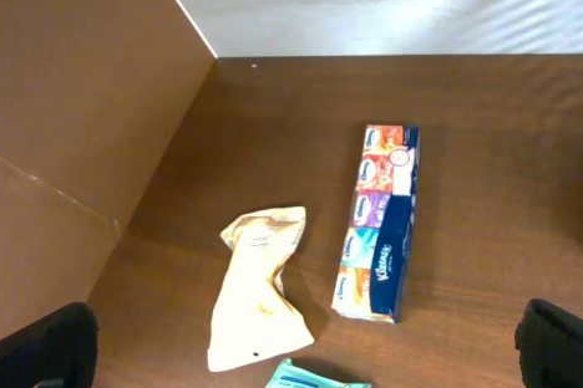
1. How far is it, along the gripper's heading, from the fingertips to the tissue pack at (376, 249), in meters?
About 0.34 meters along the axis.
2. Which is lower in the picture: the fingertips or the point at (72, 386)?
In the picture, the point at (72, 386) appears lower than the fingertips.
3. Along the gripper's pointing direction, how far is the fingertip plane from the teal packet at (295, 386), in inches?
About 10 inches, forward only.
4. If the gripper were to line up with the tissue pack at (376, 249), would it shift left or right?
I'm going with right.
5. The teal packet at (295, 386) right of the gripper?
No
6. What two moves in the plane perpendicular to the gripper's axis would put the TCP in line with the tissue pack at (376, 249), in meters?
You'd move 0.06 meters right and 0.22 meters down.
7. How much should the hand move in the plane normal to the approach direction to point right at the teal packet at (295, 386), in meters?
It's 0.03 meters left and 0.34 meters down.
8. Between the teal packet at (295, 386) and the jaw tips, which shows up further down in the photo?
In the photo, the teal packet at (295, 386) appears further down.
